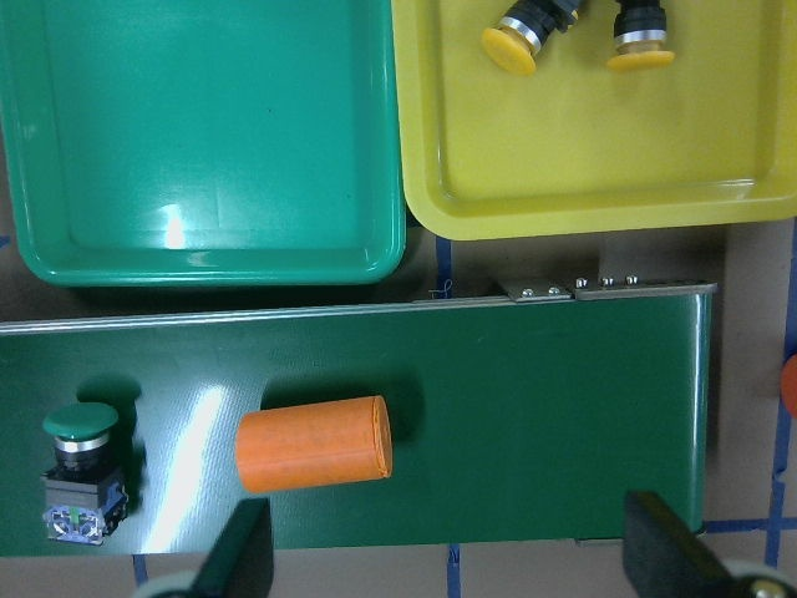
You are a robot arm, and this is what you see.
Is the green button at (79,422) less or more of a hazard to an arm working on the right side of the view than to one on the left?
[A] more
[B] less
B
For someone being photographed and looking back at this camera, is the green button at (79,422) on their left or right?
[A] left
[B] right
B
